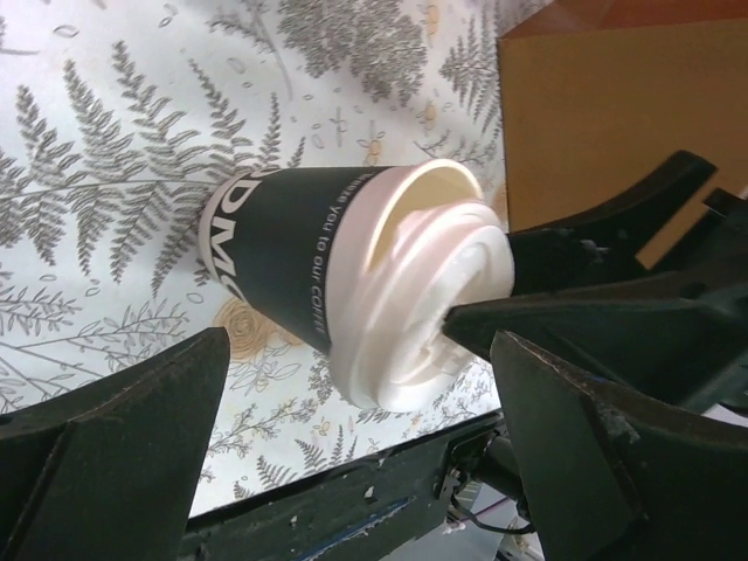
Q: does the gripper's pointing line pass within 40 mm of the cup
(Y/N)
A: Y.
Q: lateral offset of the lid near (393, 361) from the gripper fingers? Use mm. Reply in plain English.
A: 11 mm to the right to line up with the lid near (393, 361).
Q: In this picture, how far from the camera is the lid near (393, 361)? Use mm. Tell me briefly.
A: Looks like 149 mm.
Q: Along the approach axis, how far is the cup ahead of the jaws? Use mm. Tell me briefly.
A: 12 mm more.
